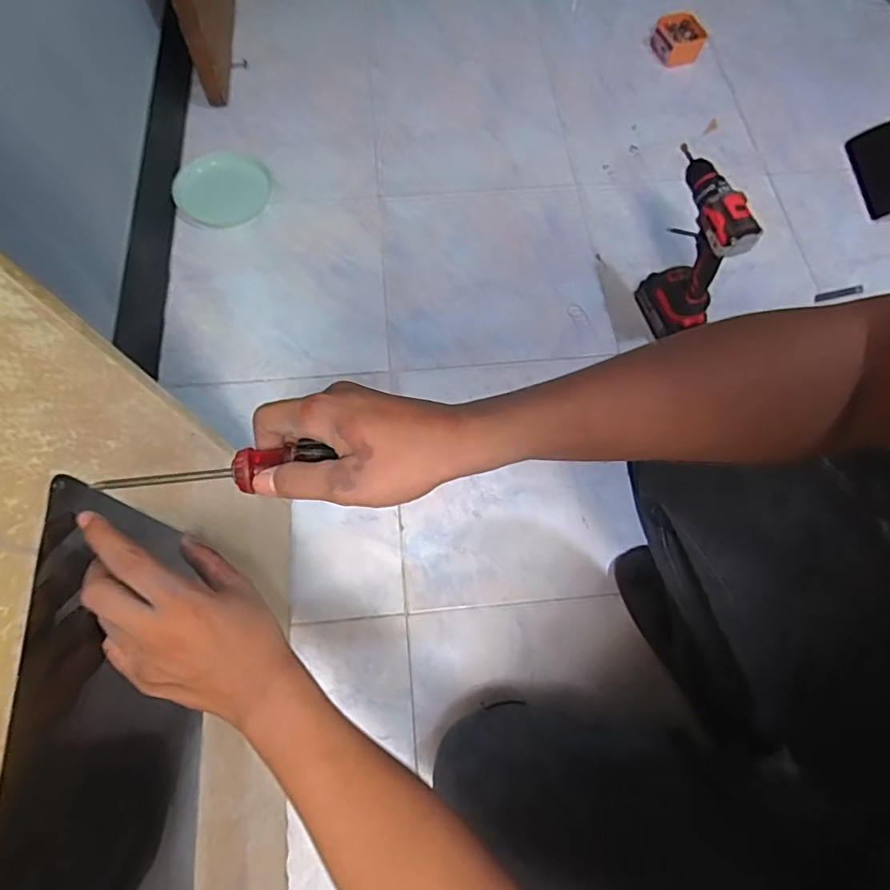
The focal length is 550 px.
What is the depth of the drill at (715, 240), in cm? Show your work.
Edges: (711, 163), (654, 339)
Actual span ≈ 29.6 cm
Span in the image = sqrt((711 - 654)^2 + (339 - 163)^2) = 185 px
Depth = focal length * actual span / span in the image = 550 * 29.6 / 185 = 88.0 cm
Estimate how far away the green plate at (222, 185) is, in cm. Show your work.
Edges: (171, 190), (271, 190)
Actual span ≈ 19.5 cm
Span in the image = 271 - 171 = 100 px
Depth = focal length * actual span / span in the image = 550 * 19.5 / 100 = 107.2 cm
